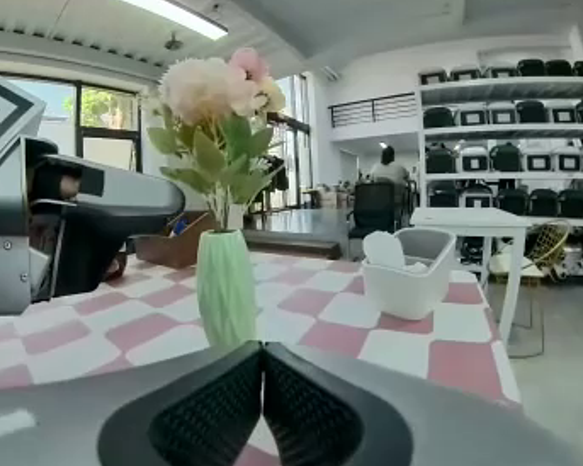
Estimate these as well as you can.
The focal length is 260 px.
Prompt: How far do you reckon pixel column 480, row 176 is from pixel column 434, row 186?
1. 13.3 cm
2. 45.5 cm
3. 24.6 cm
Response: 2

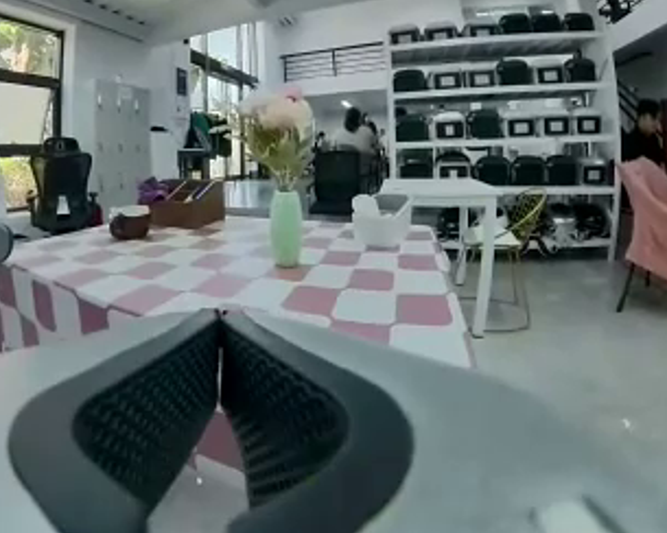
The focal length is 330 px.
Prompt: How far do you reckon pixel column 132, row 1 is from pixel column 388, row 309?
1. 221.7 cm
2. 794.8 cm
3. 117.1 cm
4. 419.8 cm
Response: 4

